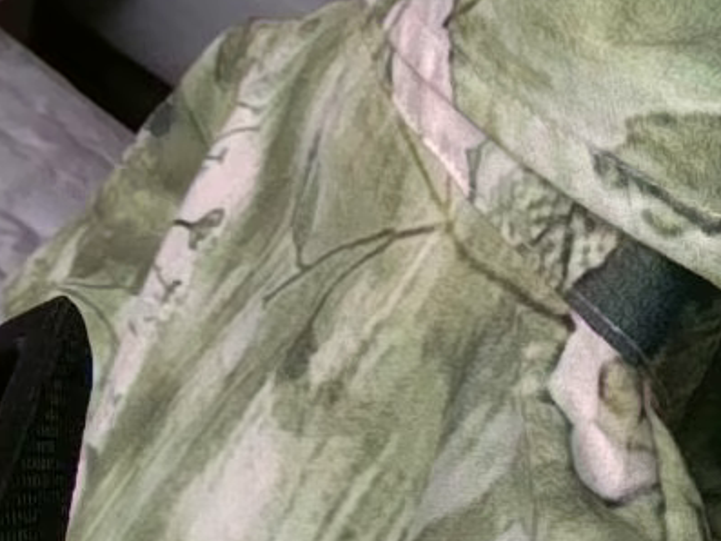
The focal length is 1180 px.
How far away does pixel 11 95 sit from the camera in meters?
1.109

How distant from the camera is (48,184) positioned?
97.8cm

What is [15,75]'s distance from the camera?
3.797 feet

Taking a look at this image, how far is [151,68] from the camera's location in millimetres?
1966
